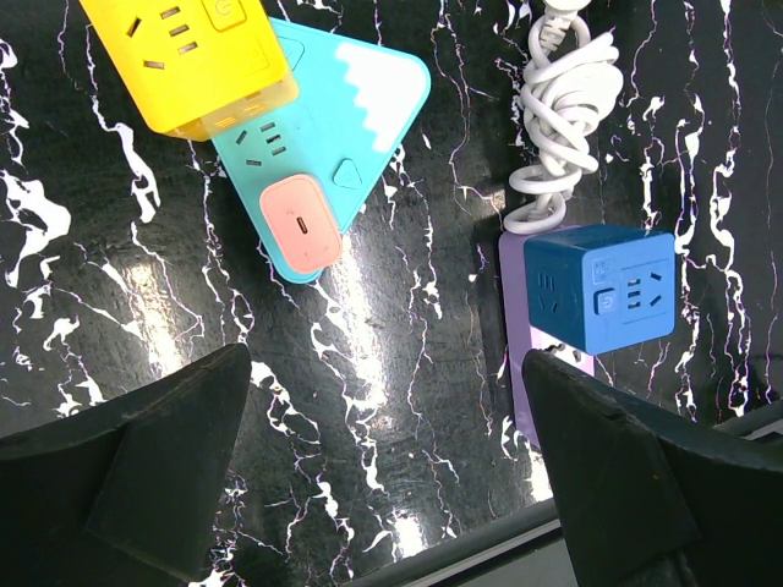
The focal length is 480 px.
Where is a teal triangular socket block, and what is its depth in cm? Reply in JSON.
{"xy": [330, 135], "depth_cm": 24.4}
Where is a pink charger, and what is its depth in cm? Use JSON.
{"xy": [300, 223], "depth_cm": 21.3}
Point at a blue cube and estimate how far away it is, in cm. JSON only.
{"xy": [600, 294], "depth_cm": 24.8}
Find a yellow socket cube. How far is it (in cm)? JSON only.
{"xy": [190, 61], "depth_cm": 17.6}
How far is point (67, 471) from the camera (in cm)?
6.6
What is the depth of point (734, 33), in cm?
36.1
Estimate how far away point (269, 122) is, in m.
0.24
